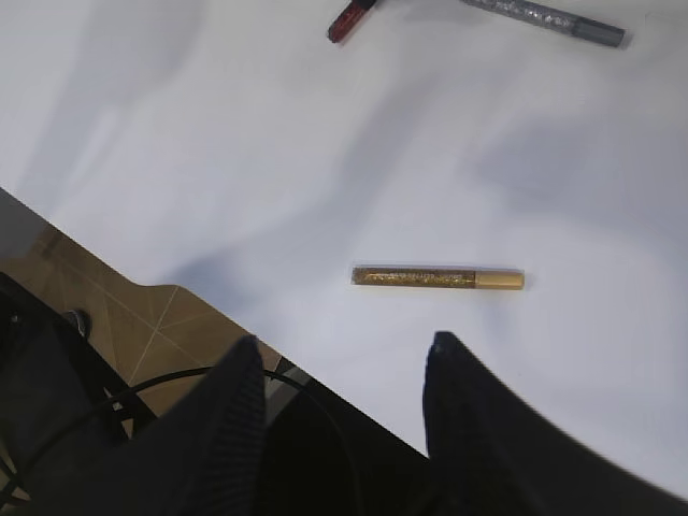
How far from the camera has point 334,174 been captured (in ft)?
1.475

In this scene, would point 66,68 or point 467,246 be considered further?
point 66,68

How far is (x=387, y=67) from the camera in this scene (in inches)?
17.39

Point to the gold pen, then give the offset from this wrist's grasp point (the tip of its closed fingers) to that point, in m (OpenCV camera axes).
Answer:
[438, 278], offset (0.070, 0.006, 0.275)

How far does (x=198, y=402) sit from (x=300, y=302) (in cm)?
36.3

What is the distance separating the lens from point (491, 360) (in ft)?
1.270

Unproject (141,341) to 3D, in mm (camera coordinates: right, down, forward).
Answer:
(-574, 294, 1489)

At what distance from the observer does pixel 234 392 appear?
0.091 meters

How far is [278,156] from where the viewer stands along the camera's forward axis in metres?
0.472

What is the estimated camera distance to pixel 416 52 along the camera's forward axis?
17.06 inches

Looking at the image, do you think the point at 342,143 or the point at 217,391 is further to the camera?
the point at 342,143

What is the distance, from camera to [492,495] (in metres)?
0.074

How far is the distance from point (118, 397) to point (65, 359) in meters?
0.078

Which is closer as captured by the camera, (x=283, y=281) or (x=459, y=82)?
(x=459, y=82)

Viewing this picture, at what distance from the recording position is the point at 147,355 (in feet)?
4.834

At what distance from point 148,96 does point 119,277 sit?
113.9 centimetres

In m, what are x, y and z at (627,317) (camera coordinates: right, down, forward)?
(0.189, 0.054, 0.358)

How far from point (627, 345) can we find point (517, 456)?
13.05 inches
